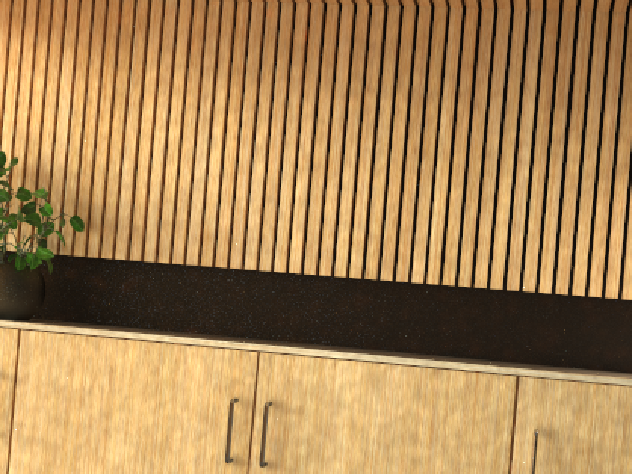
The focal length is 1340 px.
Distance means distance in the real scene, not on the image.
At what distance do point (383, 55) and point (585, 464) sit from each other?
8.00ft

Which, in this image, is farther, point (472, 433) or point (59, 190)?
point (59, 190)

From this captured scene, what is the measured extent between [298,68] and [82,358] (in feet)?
6.26

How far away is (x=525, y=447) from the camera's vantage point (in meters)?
6.21

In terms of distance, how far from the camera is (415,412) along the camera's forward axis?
6301 millimetres

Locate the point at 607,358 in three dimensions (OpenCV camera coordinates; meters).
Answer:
(1.48, 0.62, 6.96)

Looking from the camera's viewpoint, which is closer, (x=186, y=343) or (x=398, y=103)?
(x=186, y=343)

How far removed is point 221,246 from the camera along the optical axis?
280 inches

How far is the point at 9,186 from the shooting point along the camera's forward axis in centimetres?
737

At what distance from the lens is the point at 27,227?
731 cm

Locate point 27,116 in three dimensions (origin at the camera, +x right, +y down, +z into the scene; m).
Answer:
(-1.59, -0.67, 7.36)

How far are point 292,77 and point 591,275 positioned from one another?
6.05ft

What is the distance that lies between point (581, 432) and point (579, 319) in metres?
0.96

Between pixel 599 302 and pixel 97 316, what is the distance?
2.70 metres

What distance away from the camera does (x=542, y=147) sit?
6886mm

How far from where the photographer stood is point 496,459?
20.4ft

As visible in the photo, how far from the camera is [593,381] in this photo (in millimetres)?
6165

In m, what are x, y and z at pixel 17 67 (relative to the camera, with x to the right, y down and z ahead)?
(-1.66, -0.94, 7.38)

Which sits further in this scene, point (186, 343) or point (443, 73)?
point (443, 73)

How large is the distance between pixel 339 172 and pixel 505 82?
986 mm

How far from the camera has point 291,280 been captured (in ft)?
23.8
